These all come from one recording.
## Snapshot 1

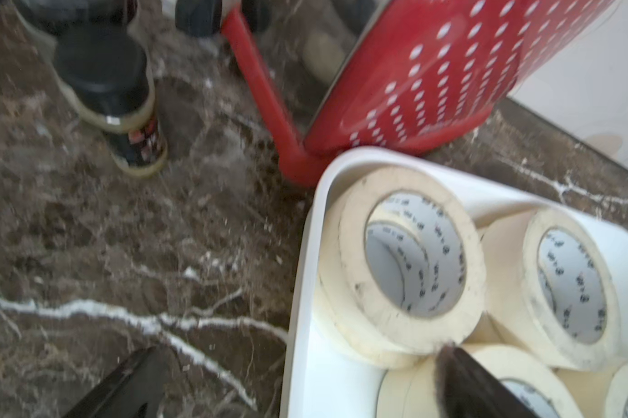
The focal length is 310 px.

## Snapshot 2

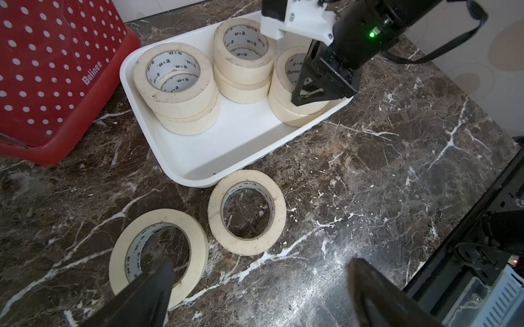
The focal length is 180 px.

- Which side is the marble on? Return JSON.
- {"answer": "right"}
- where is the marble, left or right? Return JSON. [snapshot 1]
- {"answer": "left"}
